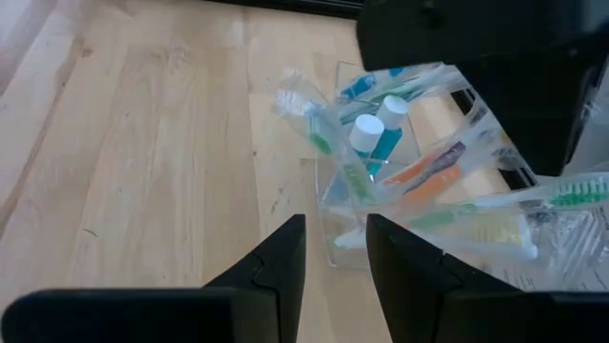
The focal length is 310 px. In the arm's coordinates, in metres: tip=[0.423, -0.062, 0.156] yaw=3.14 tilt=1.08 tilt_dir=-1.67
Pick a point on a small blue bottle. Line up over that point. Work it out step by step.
Small blue bottle: pixel (392, 113)
Where the gripper would land: (281, 334)
Error right in the picture: about 0.070 m
Error up in the picture: about 0.142 m
Picture right, in the arm's axes = (cos(yaw), sin(yaw)) = (cos(3.14), sin(3.14)) = (-1.000, 0.002)
Picture up, in the arm's axes = (-sin(yaw), cos(yaw)) = (-0.002, -1.000)
Move = error right * picture right + error up * picture up = 0.070 * (-1.000, 0.002) + 0.142 * (-0.002, -1.000) = (-0.070, -0.142) m
Goal = tip + move = (0.423, -0.062) + (-0.070, -0.142) = (0.353, -0.204) m
Distance to move = sqrt((-0.070)^2 + (-0.142)^2) = 0.158 m
Lined up before moving (within 0.02 m)? 0.158 >= 0.02, so no
